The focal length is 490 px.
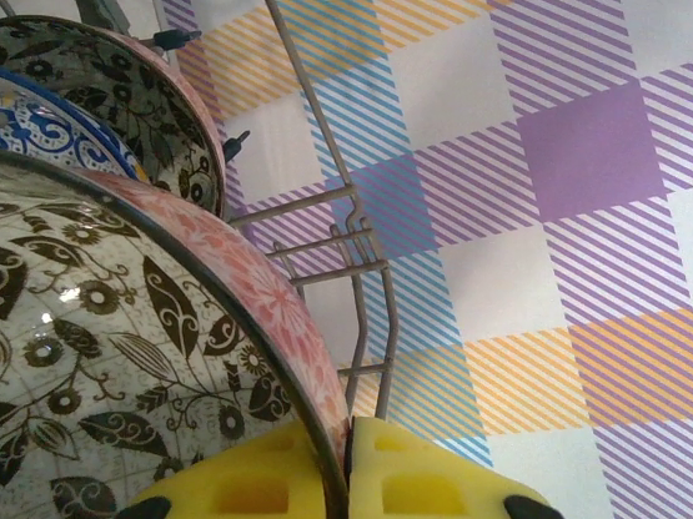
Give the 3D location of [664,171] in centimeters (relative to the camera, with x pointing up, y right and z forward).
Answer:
(6.6, 23.7, 37.2)

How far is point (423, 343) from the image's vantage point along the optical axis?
17.82 inches

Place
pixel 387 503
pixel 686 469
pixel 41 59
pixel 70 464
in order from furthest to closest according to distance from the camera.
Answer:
pixel 686 469, pixel 41 59, pixel 70 464, pixel 387 503

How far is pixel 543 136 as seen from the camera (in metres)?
0.396

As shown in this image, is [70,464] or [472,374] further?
[472,374]

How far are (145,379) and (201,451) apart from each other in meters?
0.025

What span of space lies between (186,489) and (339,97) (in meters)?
0.422

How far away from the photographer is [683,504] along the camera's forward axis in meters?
0.400

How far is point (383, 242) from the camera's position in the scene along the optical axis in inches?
17.81

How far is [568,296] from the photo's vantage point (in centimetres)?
40.6

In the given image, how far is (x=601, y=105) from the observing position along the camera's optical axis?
379mm

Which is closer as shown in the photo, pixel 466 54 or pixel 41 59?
pixel 41 59

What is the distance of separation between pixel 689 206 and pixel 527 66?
16.0 cm

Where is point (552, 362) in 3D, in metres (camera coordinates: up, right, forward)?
(-0.087, 0.173, 0.418)

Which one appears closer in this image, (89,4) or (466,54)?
(89,4)

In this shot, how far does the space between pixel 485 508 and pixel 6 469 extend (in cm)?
12.9

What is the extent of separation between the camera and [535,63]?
39.0cm

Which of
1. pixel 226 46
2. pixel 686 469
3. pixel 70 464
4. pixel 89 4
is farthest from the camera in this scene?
pixel 226 46

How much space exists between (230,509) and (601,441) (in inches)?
16.86

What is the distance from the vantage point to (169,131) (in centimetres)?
22.7

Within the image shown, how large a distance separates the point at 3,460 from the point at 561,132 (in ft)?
1.319

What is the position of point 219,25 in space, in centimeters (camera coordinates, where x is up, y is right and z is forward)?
(23.0, -12.5, 47.6)

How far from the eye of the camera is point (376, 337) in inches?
18.40
